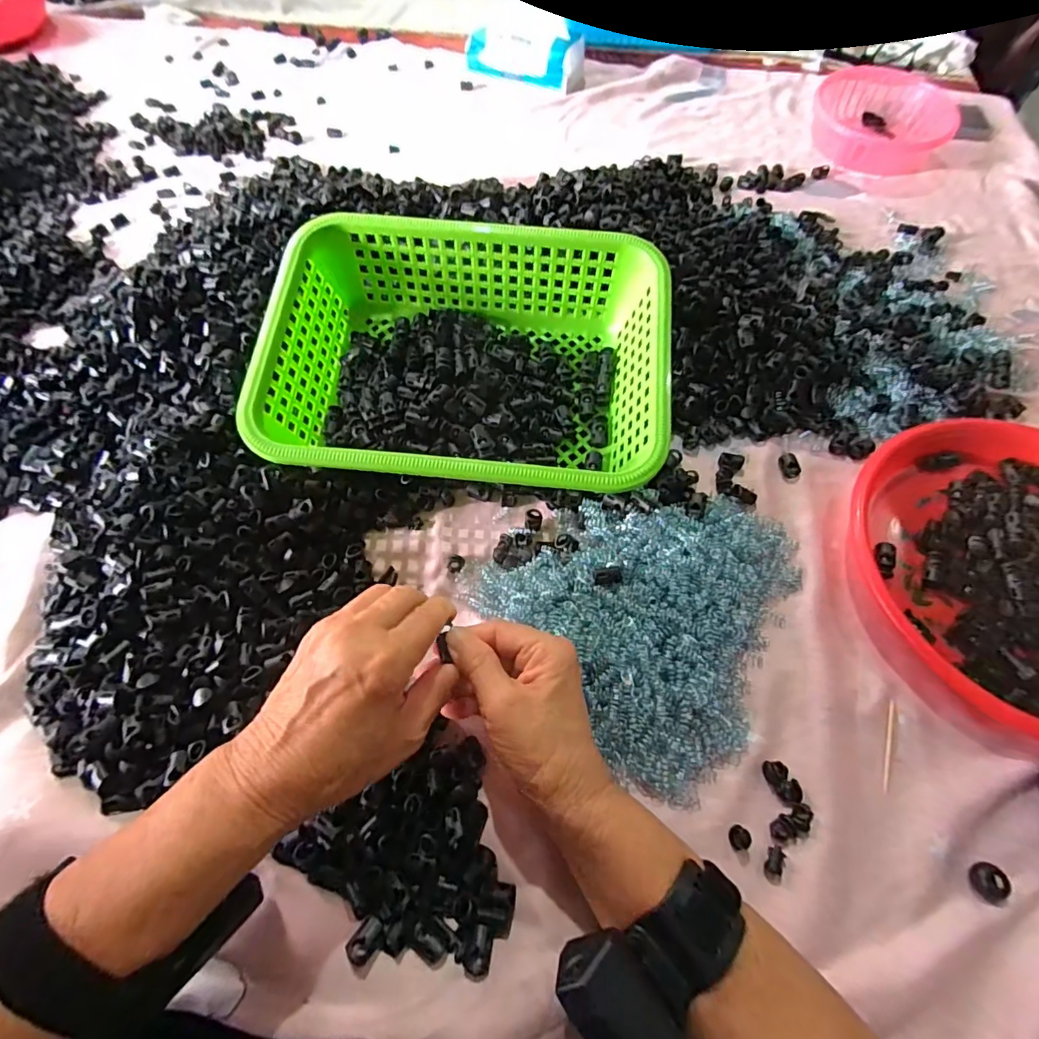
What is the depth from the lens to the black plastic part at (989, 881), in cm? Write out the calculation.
Opposite edges: (970, 866), (1007, 900)
True size parallel to the image plane ≈ 2.9 cm
Apparent size = √((1007 − 970)² + (900 − 866)²) = 50 px
Focal length ≈ 500 px
Distance = focal length × true size / apparent size = 500 × 2.9 / 50 = 29.0 cm
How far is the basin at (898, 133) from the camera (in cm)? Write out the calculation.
Opposite edges: (811, 123), (960, 123)
True size parallel to the image plane ≈ 19.9 cm
Apparent size = 960 − 811 = 149 px
Distance = focal length × true size / apparent size = 500 × 19.9 / 149 = 66.8 cm
